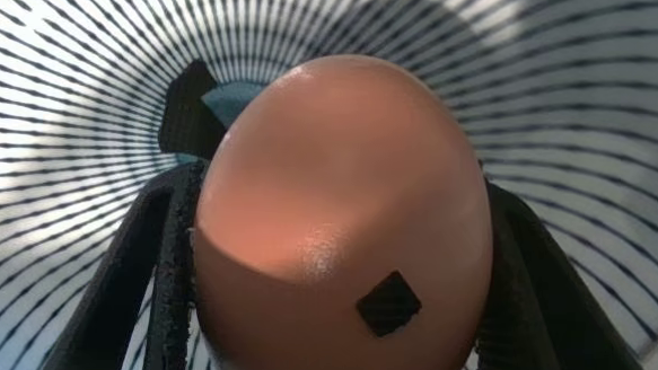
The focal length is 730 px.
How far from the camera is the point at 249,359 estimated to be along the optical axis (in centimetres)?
10.3

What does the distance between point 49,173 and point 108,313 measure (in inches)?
3.33

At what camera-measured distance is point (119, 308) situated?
0.313ft

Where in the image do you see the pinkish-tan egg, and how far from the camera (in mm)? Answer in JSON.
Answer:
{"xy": [340, 253], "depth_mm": 94}

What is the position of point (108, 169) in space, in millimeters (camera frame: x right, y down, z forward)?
(-53, -3, 170)

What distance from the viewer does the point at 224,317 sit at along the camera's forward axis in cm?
10.2

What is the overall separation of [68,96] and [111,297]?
0.260 feet

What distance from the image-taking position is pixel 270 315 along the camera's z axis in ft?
0.322

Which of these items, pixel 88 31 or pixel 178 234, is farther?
pixel 88 31

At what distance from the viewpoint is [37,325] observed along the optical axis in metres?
0.171

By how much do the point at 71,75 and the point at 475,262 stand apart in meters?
0.101

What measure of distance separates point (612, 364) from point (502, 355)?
15mm

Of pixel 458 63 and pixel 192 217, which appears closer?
pixel 192 217

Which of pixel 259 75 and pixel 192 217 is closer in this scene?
pixel 192 217

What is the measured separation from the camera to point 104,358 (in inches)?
3.48

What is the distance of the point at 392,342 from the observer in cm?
9.8

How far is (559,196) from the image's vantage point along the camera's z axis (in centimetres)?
17.4

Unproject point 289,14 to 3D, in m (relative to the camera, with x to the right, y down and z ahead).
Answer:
(-0.009, -0.036, 0.158)
